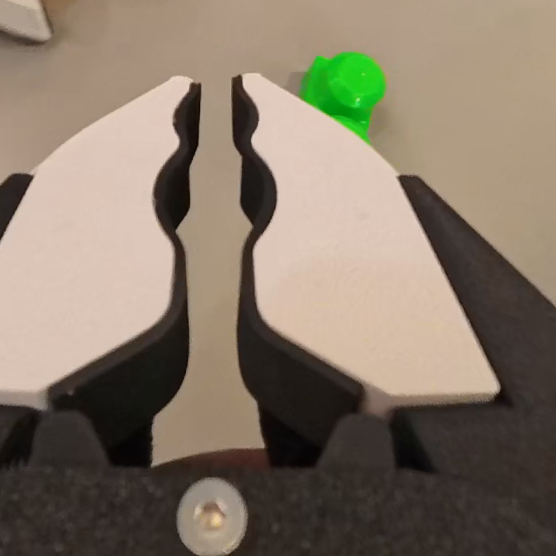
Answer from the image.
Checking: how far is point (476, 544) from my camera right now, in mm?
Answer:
57 mm
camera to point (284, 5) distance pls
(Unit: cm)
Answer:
27 cm
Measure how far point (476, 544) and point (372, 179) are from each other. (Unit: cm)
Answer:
5 cm
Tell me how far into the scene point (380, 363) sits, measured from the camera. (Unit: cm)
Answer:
7 cm
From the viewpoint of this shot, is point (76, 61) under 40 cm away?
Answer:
Yes
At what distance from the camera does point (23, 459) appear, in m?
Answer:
0.07 m
